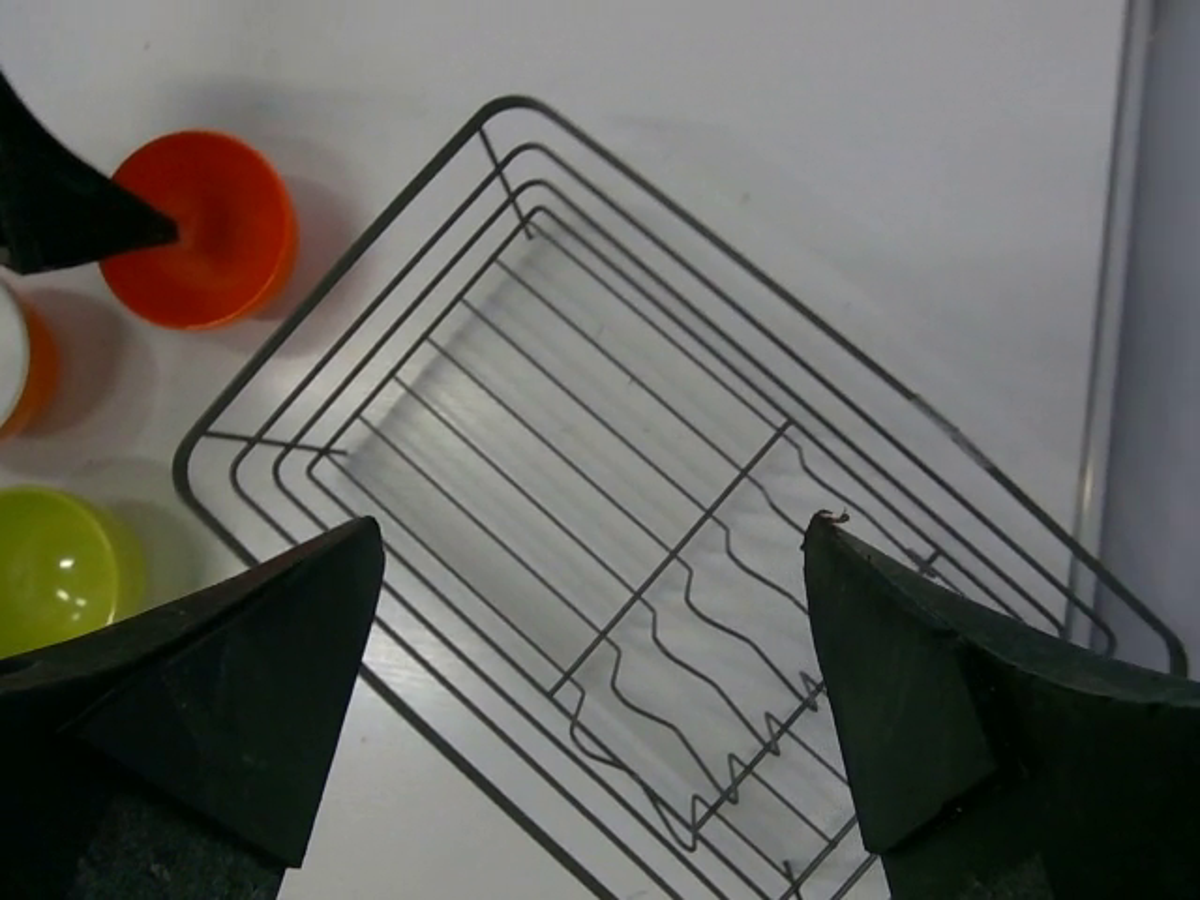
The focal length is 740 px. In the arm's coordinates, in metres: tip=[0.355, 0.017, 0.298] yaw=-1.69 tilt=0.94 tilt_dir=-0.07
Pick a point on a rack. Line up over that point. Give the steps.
Rack: at (589, 420)
Where the gripper would land: (644, 509)
Offset right in the image ≈ -0.032 m
Offset up in the image ≈ 0.053 m
Image right, in the arm's axes = (cos(yaw), sin(yaw)) = (cos(-1.69), sin(-1.69)) = (-0.119, -0.993)
Image up, in the arm's axes = (-sin(yaw), cos(yaw)) = (0.993, -0.119)
Move = offset right * image right + offset up * image up = -0.032 * (-0.119, -0.993) + 0.053 * (0.993, -0.119) = (0.056, 0.025) m
New position = tip + move = (0.355, 0.017) + (0.056, 0.025) = (0.411, 0.042) m
Distance to move = sqrt(0.056^2 + 0.025^2) = 0.061 m
Lined up already (within 0.02 m)? 0.061 >= 0.02, so no
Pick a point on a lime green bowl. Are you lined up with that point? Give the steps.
Lime green bowl: at (72, 570)
Where the gripper would land: (644, 509)
Offset right in the image ≈ -0.344 m
Offset up in the image ≈ -0.037 m
Image right, in the arm's axes = (cos(yaw), sin(yaw)) = (cos(-1.69), sin(-1.69)) = (-0.119, -0.993)
Image up, in the arm's axes = (-sin(yaw), cos(yaw)) = (0.993, -0.119)
Move = offset right * image right + offset up * image up = -0.344 * (-0.119, -0.993) + (-0.037) * (0.993, -0.119) = (0.004, 0.346) m
New position = tip + move = (0.355, 0.017) + (0.004, 0.346) = (0.359, 0.363) m
Distance to move = sqrt(0.004^2 + 0.346^2) = 0.346 m
Lined up (within 0.02 m)? 0.346 >= 0.02, so no
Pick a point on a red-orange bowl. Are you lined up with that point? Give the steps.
Red-orange bowl: at (227, 201)
Where the gripper would land: (644, 509)
Offset right in the image ≈ -0.249 m
Offset up in the image ≈ 0.184 m
Image right, in the arm's axes = (cos(yaw), sin(yaw)) = (cos(-1.69), sin(-1.69)) = (-0.119, -0.993)
Image up, in the arm's axes = (-sin(yaw), cos(yaw)) = (0.993, -0.119)
Move = offset right * image right + offset up * image up = -0.249 * (-0.119, -0.993) + 0.184 * (0.993, -0.119) = (0.212, 0.225) m
New position = tip + move = (0.355, 0.017) + (0.212, 0.225) = (0.567, 0.242) m
Distance to move = sqrt(0.212^2 + 0.225^2) = 0.309 m
Lined up (within 0.02 m)? 0.309 >= 0.02, so no
